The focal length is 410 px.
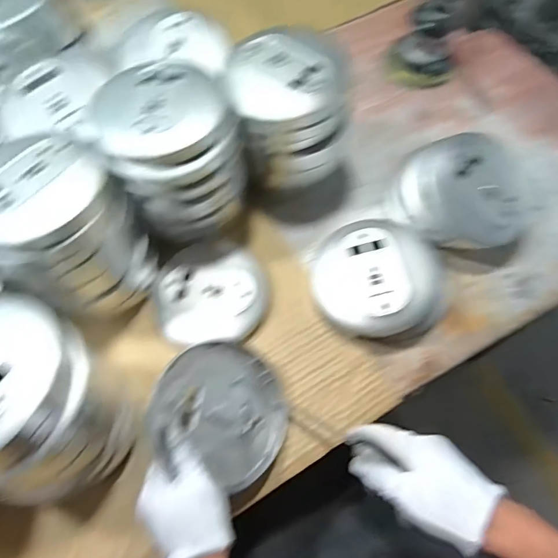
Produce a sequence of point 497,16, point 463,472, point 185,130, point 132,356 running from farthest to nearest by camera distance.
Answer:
point 497,16 → point 132,356 → point 185,130 → point 463,472

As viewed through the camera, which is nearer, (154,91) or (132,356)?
(154,91)

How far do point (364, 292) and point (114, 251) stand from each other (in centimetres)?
27.1

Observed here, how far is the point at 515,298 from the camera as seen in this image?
1.584 ft

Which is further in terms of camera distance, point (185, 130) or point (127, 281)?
point (127, 281)

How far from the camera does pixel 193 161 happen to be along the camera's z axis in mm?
414

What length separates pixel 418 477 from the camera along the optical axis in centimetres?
32.5

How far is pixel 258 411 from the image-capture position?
1.376ft

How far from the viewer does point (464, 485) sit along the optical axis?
1.027ft

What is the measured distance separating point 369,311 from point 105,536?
0.339m

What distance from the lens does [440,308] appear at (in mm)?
451

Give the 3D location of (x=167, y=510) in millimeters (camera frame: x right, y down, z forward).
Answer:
(-91, 188, 332)

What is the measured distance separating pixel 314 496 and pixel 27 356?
15.75 inches

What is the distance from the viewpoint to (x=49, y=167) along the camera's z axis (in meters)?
0.376

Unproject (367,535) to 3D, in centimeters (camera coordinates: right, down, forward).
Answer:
(9.2, 26.6, 42.3)

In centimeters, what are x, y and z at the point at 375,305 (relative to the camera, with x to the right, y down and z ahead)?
(10.2, 2.8, 43.2)

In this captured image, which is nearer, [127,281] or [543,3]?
[127,281]

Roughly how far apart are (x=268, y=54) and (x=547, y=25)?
0.987 m

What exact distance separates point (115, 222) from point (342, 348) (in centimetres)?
27.4

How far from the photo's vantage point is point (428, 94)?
64.3cm

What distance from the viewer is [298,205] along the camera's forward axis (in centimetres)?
54.7

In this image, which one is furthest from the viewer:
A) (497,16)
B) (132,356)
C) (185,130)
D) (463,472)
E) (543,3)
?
(497,16)

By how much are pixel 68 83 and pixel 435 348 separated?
0.497 m
